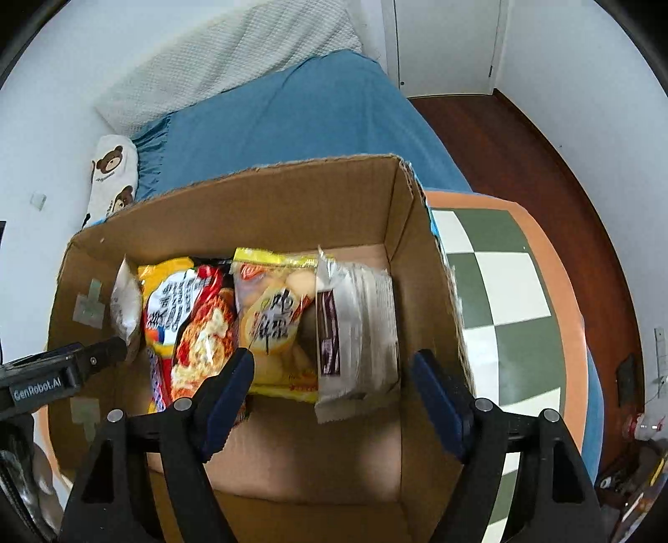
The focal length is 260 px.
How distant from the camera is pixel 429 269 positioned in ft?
0.44

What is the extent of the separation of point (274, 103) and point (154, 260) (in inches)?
37.38

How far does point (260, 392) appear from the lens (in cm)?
16.7

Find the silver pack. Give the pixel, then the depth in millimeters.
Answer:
(355, 330), 166 millimeters

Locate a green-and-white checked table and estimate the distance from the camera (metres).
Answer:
(501, 301), 0.203 metres

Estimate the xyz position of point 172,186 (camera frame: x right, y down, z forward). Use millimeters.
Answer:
(-631, -378, 818)

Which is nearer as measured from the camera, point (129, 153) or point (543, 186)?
point (129, 153)

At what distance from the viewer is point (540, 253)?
8.83 inches

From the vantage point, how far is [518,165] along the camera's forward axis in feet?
3.72

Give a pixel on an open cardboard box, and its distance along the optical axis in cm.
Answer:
(292, 201), 17.7 cm

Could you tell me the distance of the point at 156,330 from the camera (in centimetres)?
18.8

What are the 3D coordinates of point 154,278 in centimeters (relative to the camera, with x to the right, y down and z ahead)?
(-18.7, -0.5, 22.4)

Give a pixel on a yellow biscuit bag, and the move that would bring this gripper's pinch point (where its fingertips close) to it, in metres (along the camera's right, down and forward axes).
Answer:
(272, 309), offset (-0.044, -0.017, 0.049)

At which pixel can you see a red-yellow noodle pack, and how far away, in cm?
[188, 322], 19.3 cm

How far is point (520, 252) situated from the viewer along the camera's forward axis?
0.23m

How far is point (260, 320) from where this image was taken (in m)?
0.18

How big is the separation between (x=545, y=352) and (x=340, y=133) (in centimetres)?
79.8

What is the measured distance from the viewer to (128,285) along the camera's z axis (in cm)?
20.1

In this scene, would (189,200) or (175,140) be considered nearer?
(189,200)

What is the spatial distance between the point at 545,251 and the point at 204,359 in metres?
0.37

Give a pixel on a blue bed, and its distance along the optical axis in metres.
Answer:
[272,125], 0.806 metres

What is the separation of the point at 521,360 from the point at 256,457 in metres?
0.25

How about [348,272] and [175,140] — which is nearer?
[348,272]
